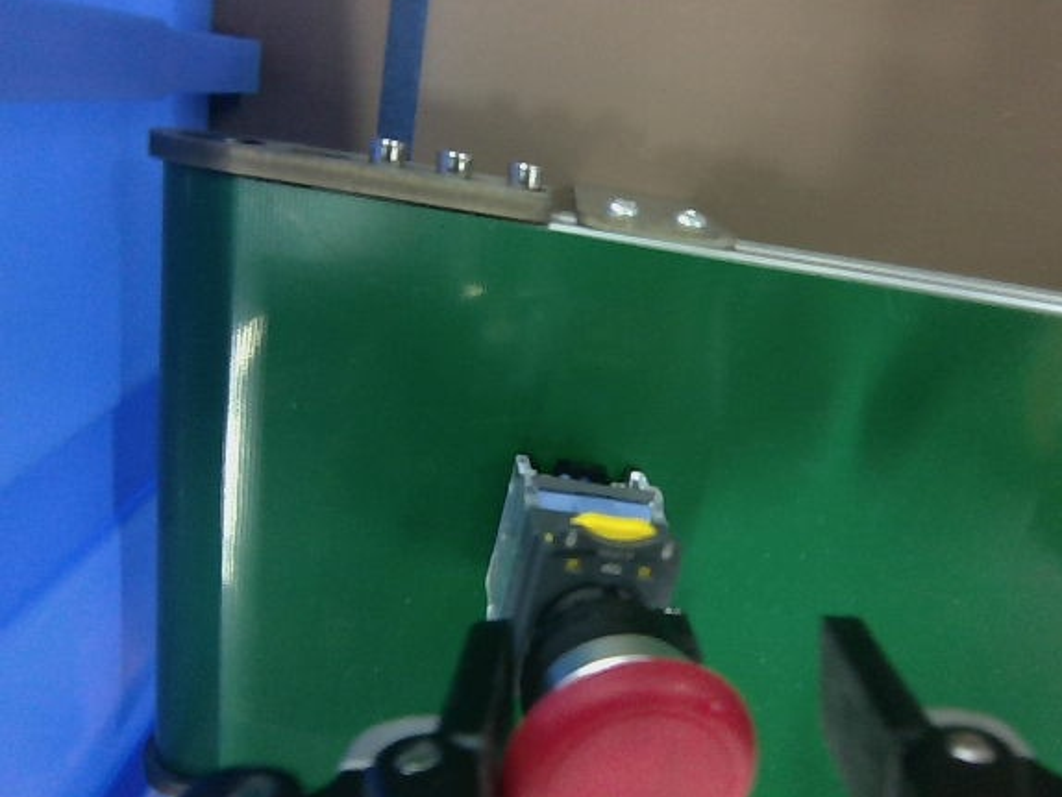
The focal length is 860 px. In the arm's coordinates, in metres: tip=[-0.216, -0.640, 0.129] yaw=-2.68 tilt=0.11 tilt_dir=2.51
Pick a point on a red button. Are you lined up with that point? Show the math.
Red button: pixel (648, 729)
Spot straight below the gripper: (663, 665)
Offset right in the picture ≈ -0.004 m
Offset up in the picture ≈ 0.000 m
Picture right, in the arm's axes = (cos(yaw), sin(yaw)) = (cos(-2.68), sin(-2.68)) = (-0.895, -0.445)
Picture up, in the arm's axes = (-sin(yaw), cos(yaw)) = (0.445, -0.895)
Move = offset right × picture right + offset up × picture up = -0.004 × (-0.895, -0.445) + 0.000 × (0.445, -0.895) = (0.004, 0.002) m
Goal = tip + move = (-0.216, -0.640) + (0.004, 0.002) = (-0.212, -0.638) m
Length of the move = √(0.004² + 0.002²) = 0.004 m
Lined up (within 0.02 m)? 0.004 < 0.02, so yes
